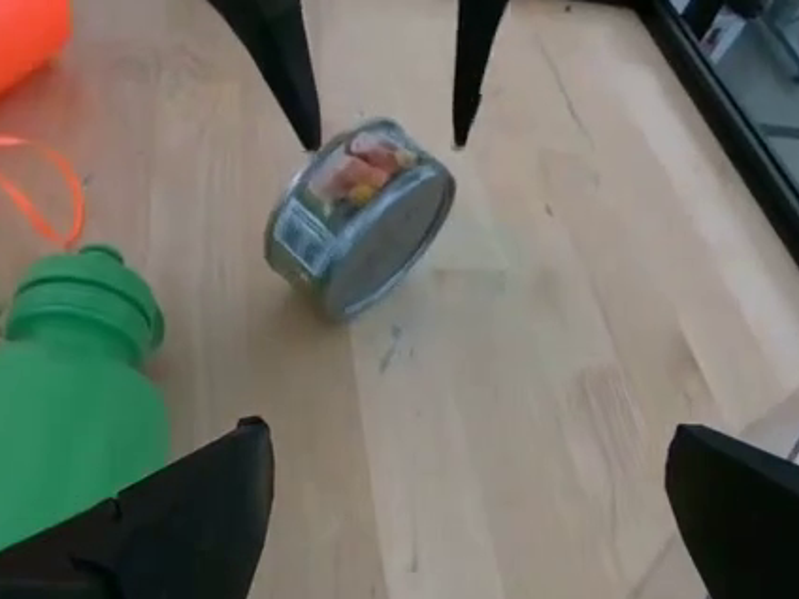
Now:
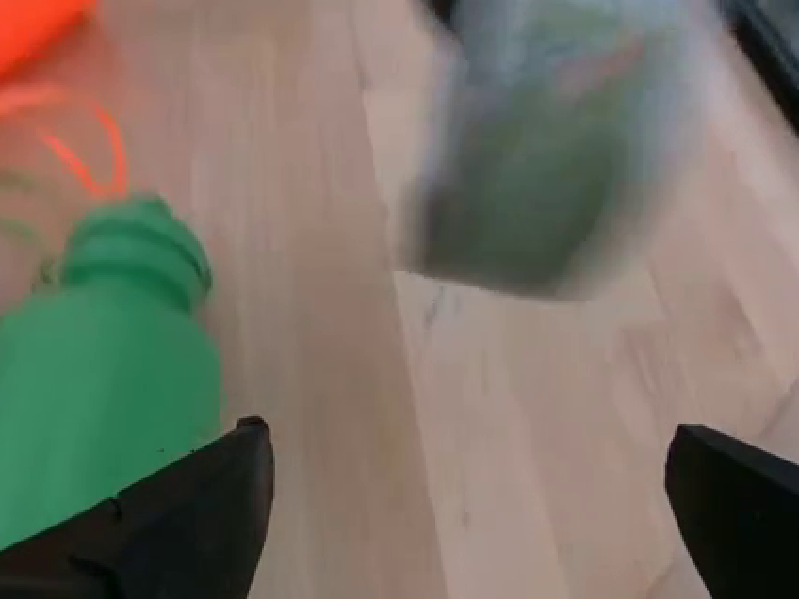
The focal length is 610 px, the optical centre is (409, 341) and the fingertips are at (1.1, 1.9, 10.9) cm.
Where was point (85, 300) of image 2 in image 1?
[30, 352]
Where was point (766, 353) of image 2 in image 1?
[716, 399]
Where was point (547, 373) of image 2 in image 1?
[500, 418]
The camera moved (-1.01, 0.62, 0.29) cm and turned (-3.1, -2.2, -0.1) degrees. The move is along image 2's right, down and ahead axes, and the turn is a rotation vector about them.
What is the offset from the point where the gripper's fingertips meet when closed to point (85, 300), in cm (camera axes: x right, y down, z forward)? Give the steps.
Same point in image 1: (30, 352)
Lens distortion: small, but the parallax is too slight for a reliable depth
Depth by eye ≈ 19.3 cm
Right of the camera = (x - centre x) · depth / focal length = (85 - 409) · 19.3 / 610 = -10.3 cm
Down from the camera = (y - centre y) · depth / focal length = (300 - 341) · 19.3 / 610 = -1.3 cm
Offset = (right, down, depth) - fingertips = (-10.3, -1.3, 19.3) - (1.1, 1.9, 10.9) = (-11.4, -3.2, 8.4) cm
If I closed now, would that point be between the fingertips? no
